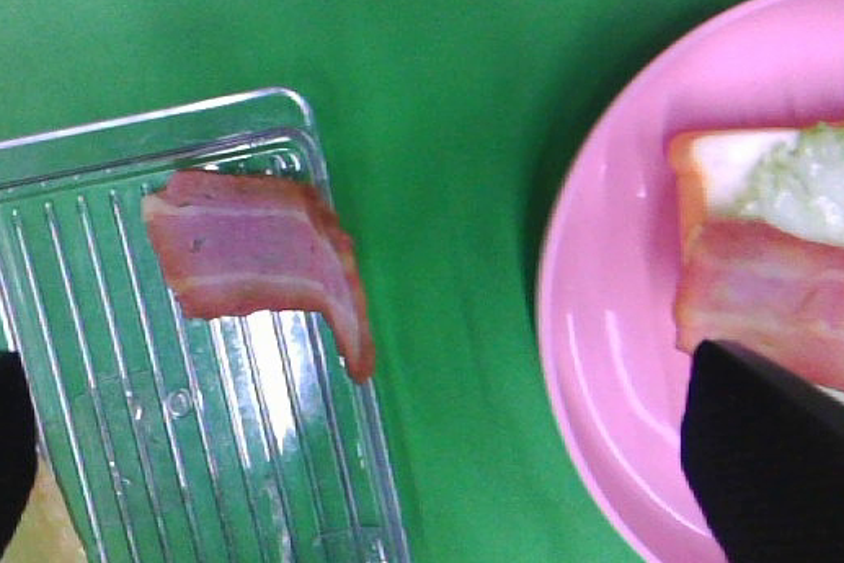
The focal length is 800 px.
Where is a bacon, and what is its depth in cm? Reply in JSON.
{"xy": [244, 243], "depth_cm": 26.7}
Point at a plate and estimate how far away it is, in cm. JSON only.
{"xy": [792, 56], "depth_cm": 26.7}
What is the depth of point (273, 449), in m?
0.282
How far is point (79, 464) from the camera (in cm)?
28.1
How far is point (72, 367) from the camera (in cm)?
27.8
